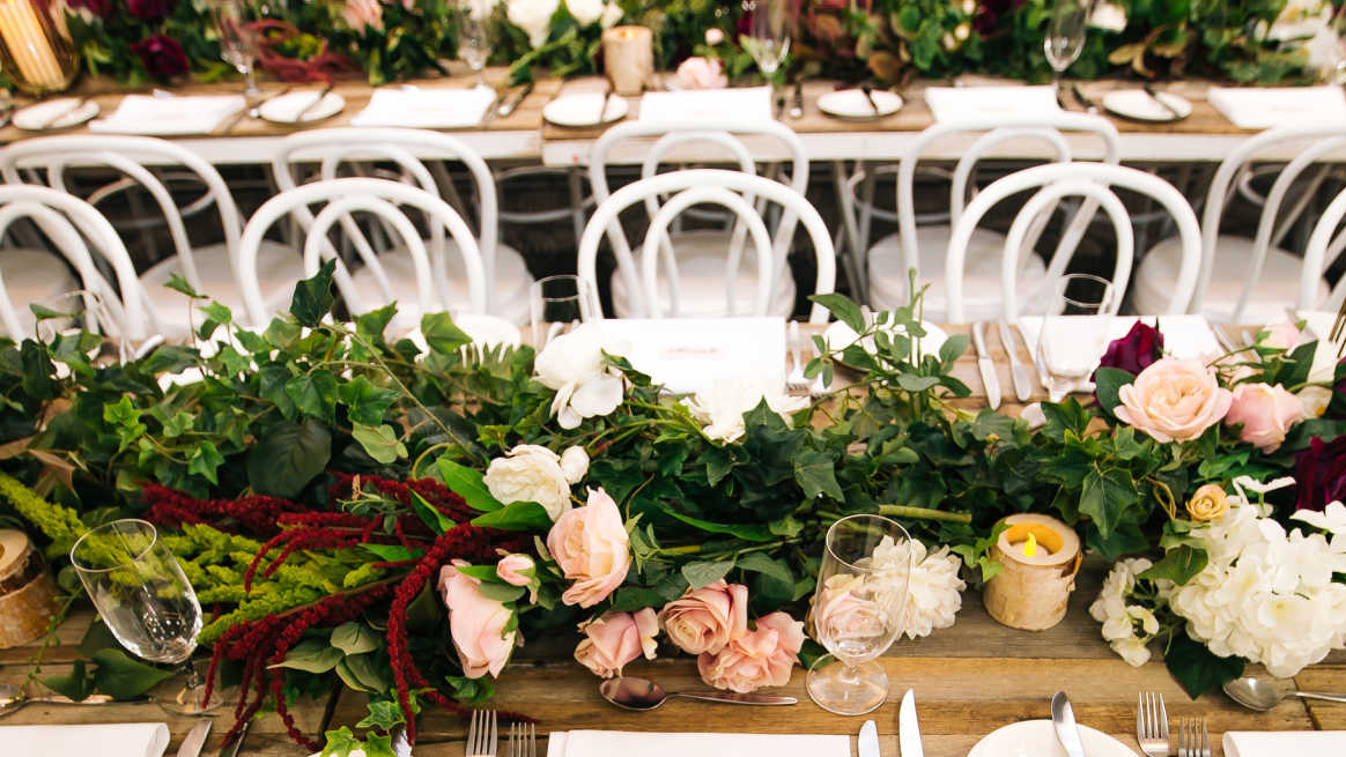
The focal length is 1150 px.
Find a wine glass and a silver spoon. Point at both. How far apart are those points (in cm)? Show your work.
Wine glass: pixel (859, 611), depth: about 85.3 cm
Silver spoon: pixel (657, 696), depth: about 94.9 cm
Gap across the image: about 17.8 cm
Depth gap = 94.9 - 85.3 = 9.6 cm
Total distance = sqrt(gap across the image^2 + depth gap^2) = sqrt(17.8^2 + 9.6^2) = 20.2 cm
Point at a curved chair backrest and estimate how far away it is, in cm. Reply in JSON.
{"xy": [736, 202], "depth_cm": 171.2}
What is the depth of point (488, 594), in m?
0.871
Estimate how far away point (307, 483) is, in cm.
101.2
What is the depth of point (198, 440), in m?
1.011
